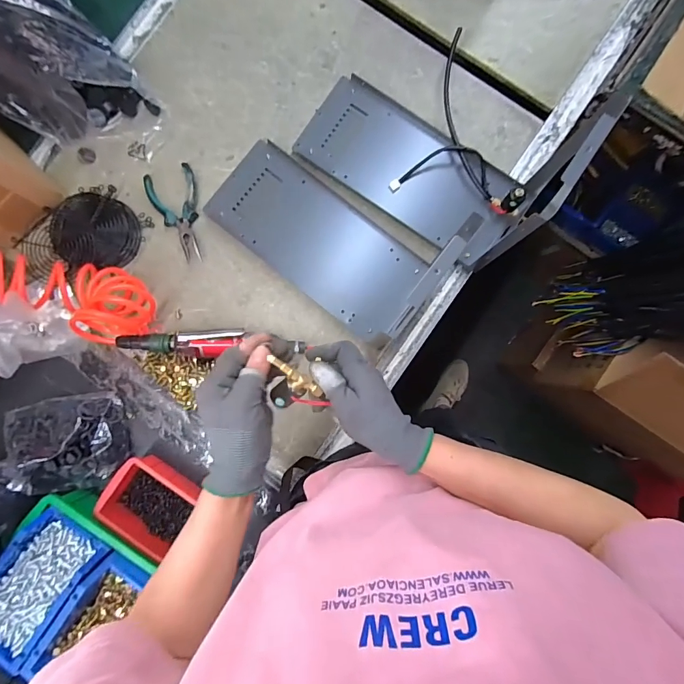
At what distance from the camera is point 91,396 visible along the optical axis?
603mm

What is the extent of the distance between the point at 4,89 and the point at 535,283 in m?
1.330

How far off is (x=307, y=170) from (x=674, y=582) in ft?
2.063

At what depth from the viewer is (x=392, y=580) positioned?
0.252 m

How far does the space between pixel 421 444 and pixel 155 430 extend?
438mm

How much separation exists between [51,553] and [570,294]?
3.505 ft

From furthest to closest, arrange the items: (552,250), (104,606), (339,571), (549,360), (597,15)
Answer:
(552,250) → (549,360) → (597,15) → (104,606) → (339,571)

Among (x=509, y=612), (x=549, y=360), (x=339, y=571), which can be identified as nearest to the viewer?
(x=509, y=612)

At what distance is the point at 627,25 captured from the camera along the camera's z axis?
68.8cm

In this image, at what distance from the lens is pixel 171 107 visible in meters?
0.641

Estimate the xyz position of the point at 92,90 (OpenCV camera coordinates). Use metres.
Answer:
(-0.400, -0.404, 0.638)

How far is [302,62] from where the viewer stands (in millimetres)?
658

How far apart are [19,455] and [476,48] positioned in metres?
0.957

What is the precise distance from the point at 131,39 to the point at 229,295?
1.475 ft

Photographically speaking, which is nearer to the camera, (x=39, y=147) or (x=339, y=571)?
(x=339, y=571)

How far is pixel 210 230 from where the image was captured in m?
0.627

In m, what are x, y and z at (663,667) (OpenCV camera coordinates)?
(0.151, 0.153, 0.187)

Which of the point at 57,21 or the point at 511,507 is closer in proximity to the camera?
the point at 511,507

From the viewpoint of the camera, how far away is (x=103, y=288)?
559 mm

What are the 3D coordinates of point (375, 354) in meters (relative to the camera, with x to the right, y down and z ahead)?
(0.052, 0.020, 0.620)

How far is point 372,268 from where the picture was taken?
0.629m

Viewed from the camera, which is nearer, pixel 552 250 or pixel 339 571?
pixel 339 571

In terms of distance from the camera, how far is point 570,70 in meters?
0.672
